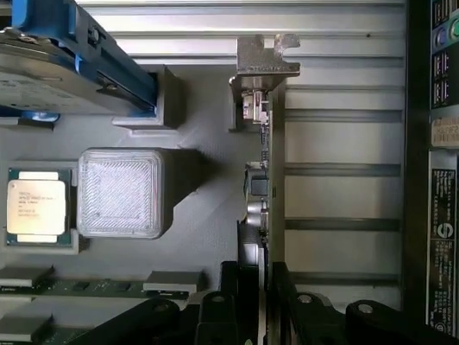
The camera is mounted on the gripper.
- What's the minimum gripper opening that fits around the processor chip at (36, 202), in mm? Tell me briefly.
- The processor chip at (36, 202) measures 40 mm across.
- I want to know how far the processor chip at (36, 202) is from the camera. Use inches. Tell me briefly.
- In camera coordinates, the processor chip at (36, 202) has a depth of 8.8 in.
